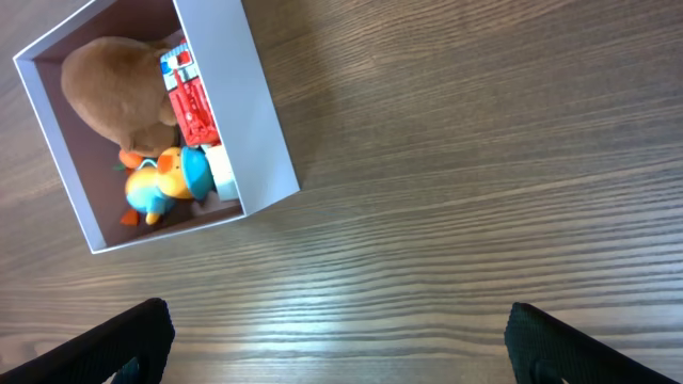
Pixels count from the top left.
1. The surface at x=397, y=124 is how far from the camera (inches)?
11.5 in from the camera.
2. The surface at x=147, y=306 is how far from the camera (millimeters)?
The camera is 85 mm from the surface at x=147, y=306.
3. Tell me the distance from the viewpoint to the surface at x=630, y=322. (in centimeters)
The surface at x=630, y=322 sits about 26.5 cm away.
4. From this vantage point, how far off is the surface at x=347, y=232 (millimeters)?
The camera is 331 mm from the surface at x=347, y=232.
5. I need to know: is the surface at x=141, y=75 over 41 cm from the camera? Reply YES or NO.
NO
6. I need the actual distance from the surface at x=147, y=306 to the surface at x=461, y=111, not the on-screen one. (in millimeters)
Approximately 255 mm.
